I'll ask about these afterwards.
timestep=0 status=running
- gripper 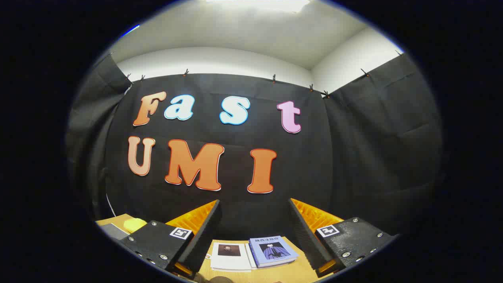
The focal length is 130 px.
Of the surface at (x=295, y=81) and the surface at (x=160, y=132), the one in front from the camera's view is the surface at (x=160, y=132).
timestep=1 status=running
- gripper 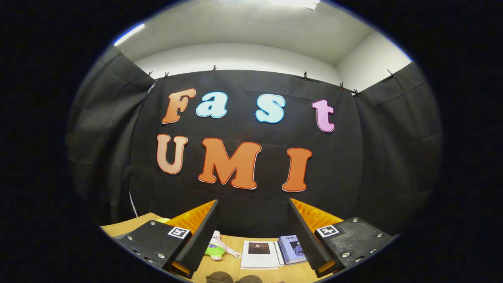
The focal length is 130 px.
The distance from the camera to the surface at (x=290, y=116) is 85.9 centimetres.
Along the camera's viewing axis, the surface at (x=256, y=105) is 88.3 centimetres out.
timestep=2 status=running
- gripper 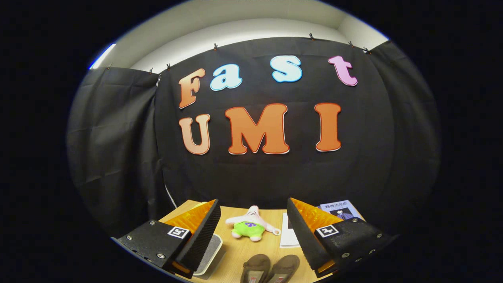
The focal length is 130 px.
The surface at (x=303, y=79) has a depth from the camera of 67.0 centimetres.
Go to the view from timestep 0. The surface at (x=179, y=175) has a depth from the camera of 68.6 centimetres.
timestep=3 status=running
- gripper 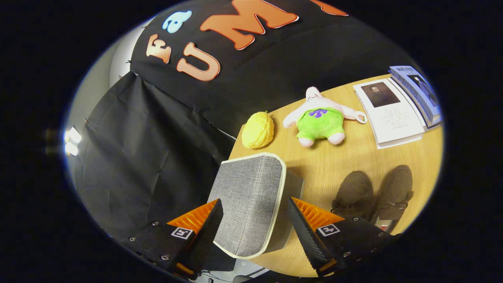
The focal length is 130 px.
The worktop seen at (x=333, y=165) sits 29.7 centimetres from the camera.
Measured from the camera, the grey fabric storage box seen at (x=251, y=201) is 20.8 centimetres away.
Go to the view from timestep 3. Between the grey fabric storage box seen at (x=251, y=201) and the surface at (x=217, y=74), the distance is 75.5 centimetres.
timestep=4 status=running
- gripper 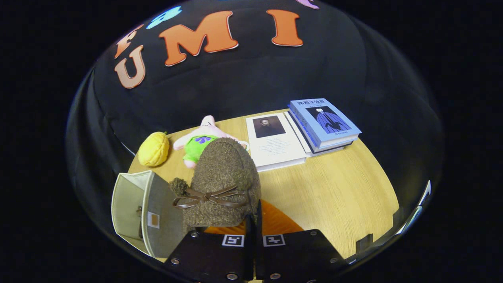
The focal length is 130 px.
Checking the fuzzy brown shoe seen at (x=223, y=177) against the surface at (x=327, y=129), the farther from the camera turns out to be the surface at (x=327, y=129).
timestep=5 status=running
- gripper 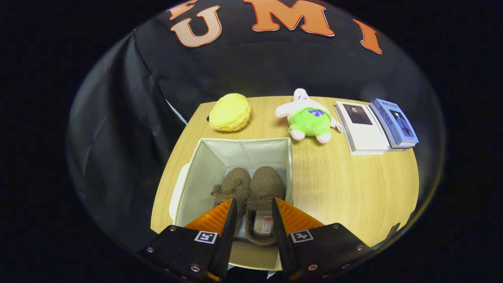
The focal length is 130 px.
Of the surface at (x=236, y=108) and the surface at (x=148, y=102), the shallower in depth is the surface at (x=236, y=108).
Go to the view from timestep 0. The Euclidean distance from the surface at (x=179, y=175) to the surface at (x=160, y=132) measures 37.9 centimetres.
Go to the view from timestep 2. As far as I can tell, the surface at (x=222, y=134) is 82.3 centimetres from the camera.
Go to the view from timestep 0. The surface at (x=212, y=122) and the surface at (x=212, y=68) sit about 138.1 centimetres from each other.
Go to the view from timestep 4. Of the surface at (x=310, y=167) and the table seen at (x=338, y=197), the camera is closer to the table seen at (x=338, y=197).
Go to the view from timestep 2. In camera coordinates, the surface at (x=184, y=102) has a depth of 90.4 centimetres.
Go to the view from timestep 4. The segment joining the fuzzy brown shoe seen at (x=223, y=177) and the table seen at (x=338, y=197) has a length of 33.6 centimetres.
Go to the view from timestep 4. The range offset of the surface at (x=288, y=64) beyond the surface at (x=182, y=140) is 10.5 centimetres.
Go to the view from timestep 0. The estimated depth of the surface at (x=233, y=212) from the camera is 66.3 centimetres.
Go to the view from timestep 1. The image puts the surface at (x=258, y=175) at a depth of 74.9 centimetres.
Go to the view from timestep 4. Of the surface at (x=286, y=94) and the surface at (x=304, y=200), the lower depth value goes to the surface at (x=304, y=200).
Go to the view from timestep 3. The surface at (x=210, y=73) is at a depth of 66.0 centimetres.
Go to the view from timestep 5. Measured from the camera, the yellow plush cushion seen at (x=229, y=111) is 42.3 centimetres away.
